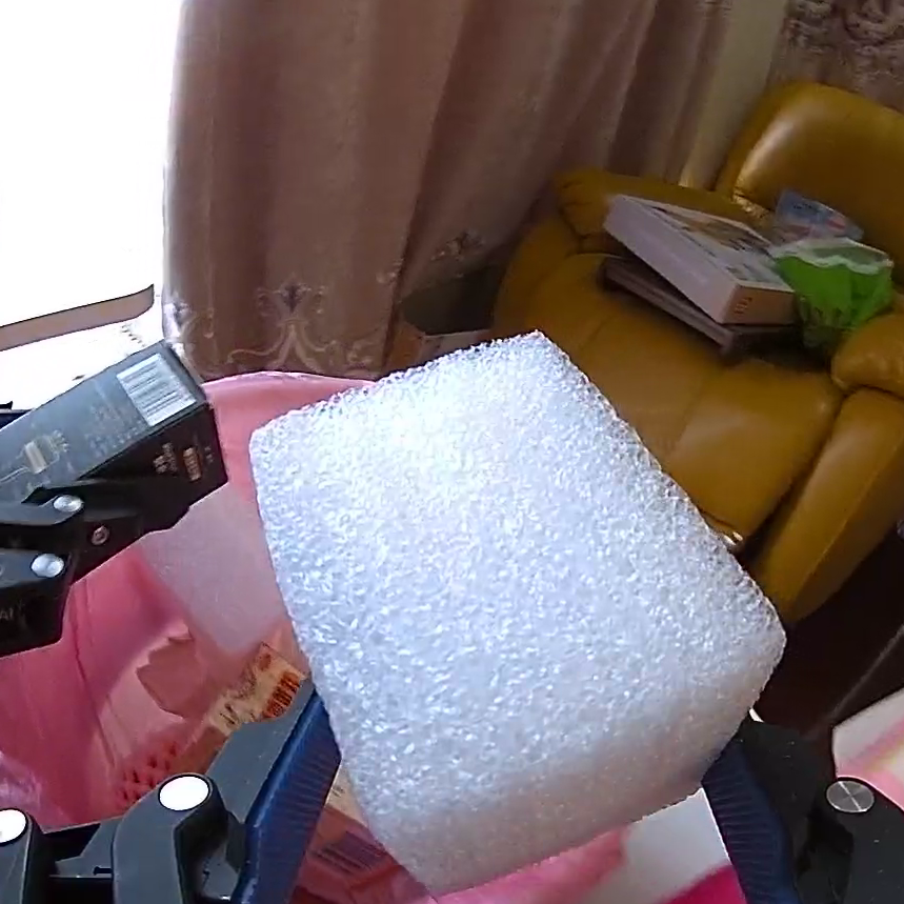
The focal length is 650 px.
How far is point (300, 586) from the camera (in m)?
0.09
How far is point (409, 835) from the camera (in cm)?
7.4
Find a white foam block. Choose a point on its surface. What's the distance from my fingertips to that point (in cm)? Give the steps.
Where the fingertips would meet: at (522, 689), depth ~ 12.9 cm
White foam block: at (536, 646), depth ~ 8.2 cm
Ahead = object depth - fingertip depth = 8.2 - 12.9 = -4.7 cm
Right of the fingertips ~ 0.1 cm
Down from the fingertips ~ -1.9 cm
Distance = sqrt(ahead**2 + right**2 + down**2) = sqrt((-4.7)**2 + 0.1**2 + (-1.9)**2) = 5.1 cm
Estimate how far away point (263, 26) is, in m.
0.69
